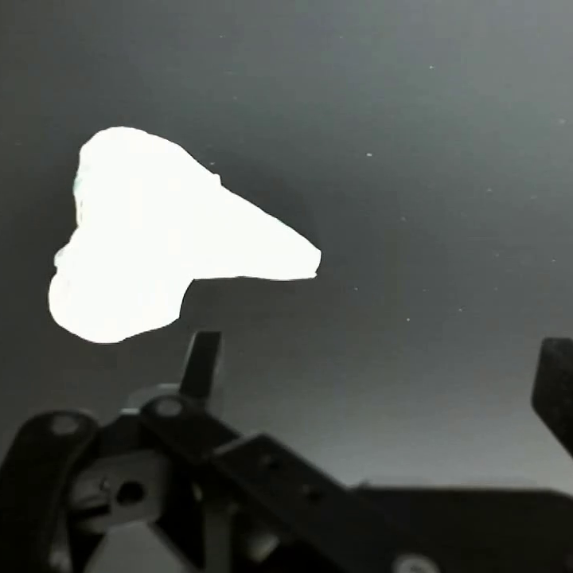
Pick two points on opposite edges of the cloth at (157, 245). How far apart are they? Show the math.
True size ~ 18.2 cm
Edges: (76, 226), (298, 279)
Apparent size = sqrt((298 - 76)**2 + (279 - 226)**2) = 228 px
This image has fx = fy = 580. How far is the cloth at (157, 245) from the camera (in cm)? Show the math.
Depth = focal length * true size / apparent size = 580 * 18.2 / 228 = 46.3 cm
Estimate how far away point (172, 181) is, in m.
0.44
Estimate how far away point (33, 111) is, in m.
0.43
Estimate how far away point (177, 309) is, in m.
0.50
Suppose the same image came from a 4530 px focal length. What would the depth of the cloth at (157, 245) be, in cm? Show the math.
Depth = focal length * true size / apparent size = 4530 * 18.2 / 228 = 361.6 cm
